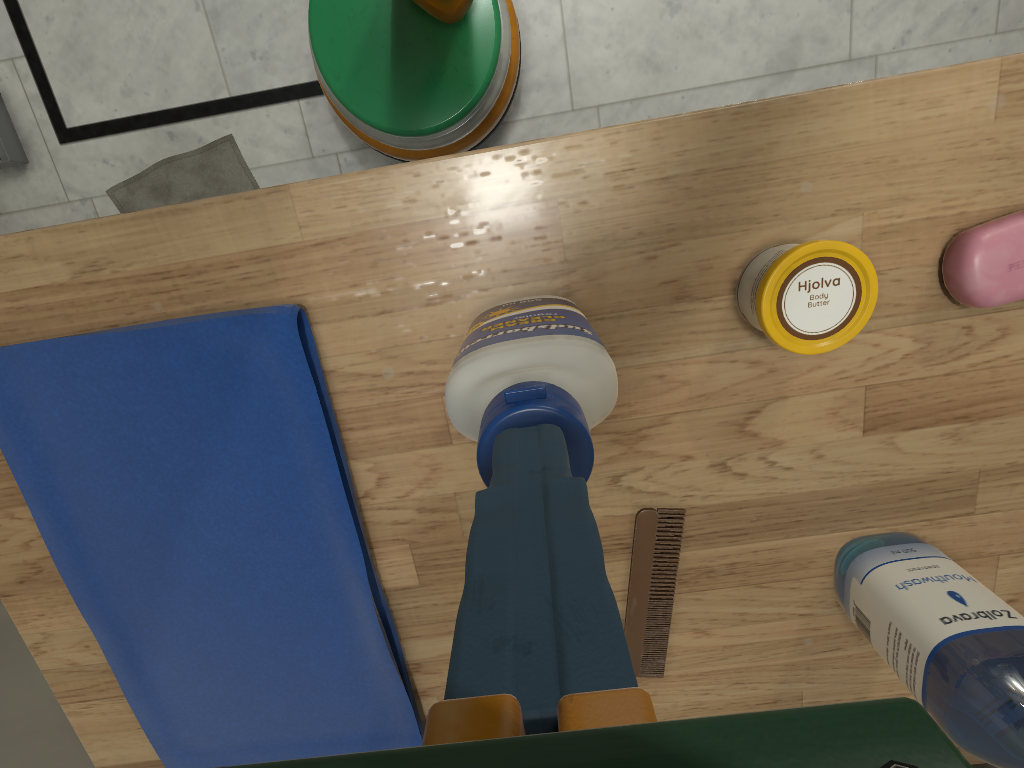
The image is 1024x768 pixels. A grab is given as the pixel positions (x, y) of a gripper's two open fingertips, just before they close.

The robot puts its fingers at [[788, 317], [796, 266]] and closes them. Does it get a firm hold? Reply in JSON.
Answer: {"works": false, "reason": "too_narrow"}

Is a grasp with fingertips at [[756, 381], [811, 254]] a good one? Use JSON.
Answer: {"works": false, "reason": "finger_hits_object"}

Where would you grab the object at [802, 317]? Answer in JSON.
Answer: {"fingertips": [[766, 354], [822, 223]]}

